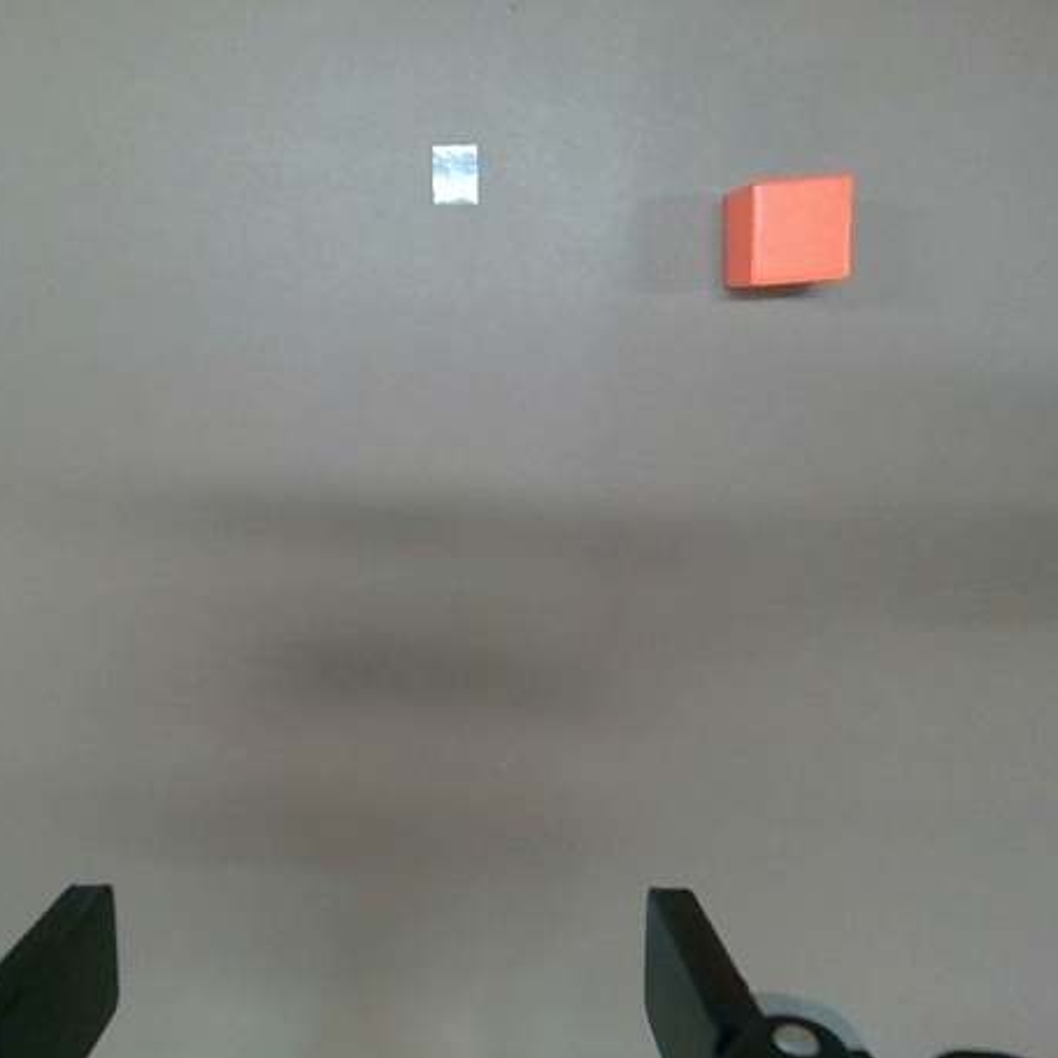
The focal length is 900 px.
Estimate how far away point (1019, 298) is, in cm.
49.7
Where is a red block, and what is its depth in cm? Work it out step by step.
Pixel: (787, 222)
Opposite edges: (726, 231), (849, 231)
Size in the image = 849 - 726 = 123 px
Real size ≈ 6.0 cm
Distance from the camera = focal length · real size / size in the image = 900 · 6.0 / 123 = 43.9 cm
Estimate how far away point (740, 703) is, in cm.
56.7
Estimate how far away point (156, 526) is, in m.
0.544
